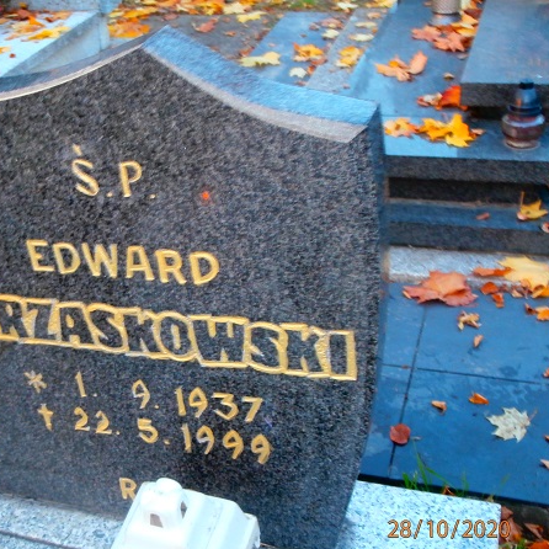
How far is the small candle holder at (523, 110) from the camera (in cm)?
201.8
